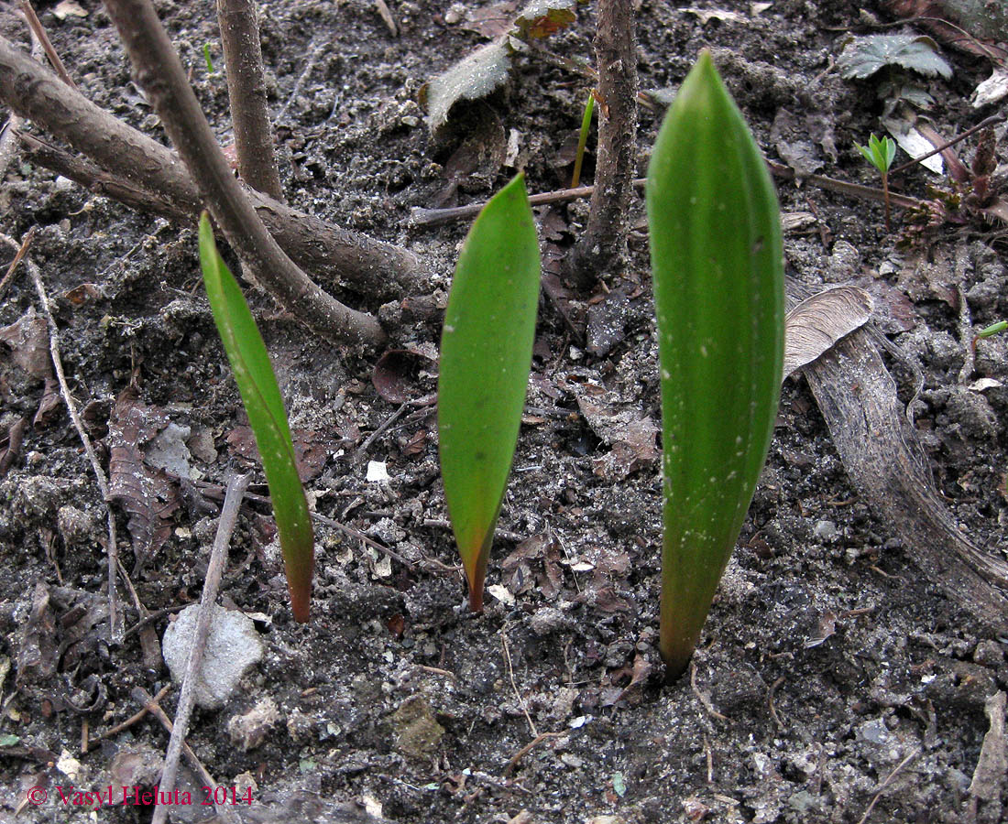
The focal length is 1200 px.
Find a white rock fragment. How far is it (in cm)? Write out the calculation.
Position in the image: (217, 655)
Edges: (173, 622), (242, 675)
Size in pixels = √((242 - 173)² + (675 - 622)²) = 87 px
Real size ≈ 1.1 cm
Distance = focal length · real size / size in pixels = 1200 · 1.1 / 87 = 15.2 cm
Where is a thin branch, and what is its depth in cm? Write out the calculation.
Position in the image: (586, 192)
Edges: (413, 209), (921, 200)
Size in pixels = √((921 - 413)² + (209 - 200)²) = 508 px
Real size ≈ 8.4 cm
Distance = focal length · real size / size in pixels = 1200 · 8.4 / 508 = 19.8 cm
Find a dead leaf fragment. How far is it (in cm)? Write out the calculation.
Position in the image: (138, 476)
Edges: (126, 390), (148, 559)
Size in pixels = √((148 - 126)² + (559 - 390)²) = 170 px
Real size ≈ 2.4 cm
Distance = focal length · real size / size in pixels = 1200 · 2.4 / 170 = 16.9 cm
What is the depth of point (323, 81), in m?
0.229
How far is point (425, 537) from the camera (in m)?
0.165
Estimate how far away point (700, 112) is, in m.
0.109
